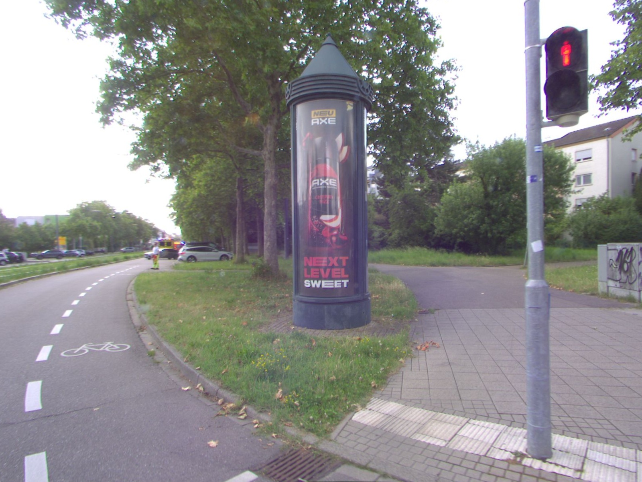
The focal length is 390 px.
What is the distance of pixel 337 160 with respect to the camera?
23.1ft

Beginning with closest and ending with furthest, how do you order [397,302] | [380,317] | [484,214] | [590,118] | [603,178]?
[590,118]
[380,317]
[397,302]
[484,214]
[603,178]

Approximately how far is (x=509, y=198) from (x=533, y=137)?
25.4 metres

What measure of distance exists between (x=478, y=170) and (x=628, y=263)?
1690 cm

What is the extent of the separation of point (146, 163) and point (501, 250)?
25283mm

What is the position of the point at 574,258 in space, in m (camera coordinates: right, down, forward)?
(17.52, 1.12, 26.28)

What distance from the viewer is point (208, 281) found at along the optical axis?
13787 mm

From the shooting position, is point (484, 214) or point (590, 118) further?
point (484, 214)

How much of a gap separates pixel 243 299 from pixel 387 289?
4698 mm

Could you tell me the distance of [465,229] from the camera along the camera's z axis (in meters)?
27.6

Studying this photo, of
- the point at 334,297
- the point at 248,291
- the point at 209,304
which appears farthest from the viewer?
the point at 248,291

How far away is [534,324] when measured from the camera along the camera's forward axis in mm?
7387

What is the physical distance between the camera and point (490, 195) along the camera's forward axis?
27382 millimetres

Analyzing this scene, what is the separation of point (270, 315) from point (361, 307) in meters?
2.27

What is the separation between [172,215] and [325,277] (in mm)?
54701

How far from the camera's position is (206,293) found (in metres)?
11.6

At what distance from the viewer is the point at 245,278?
567 inches

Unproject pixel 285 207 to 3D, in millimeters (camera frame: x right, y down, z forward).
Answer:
(-2940, -2703, 33593)

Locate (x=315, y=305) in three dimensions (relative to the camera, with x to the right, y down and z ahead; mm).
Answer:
(-87, 1107, 7076)

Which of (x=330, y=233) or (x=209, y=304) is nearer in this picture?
(x=330, y=233)

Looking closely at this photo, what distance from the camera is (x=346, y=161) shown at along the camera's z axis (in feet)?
23.4

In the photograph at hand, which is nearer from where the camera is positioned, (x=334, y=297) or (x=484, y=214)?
(x=334, y=297)

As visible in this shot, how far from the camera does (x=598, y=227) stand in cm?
3464
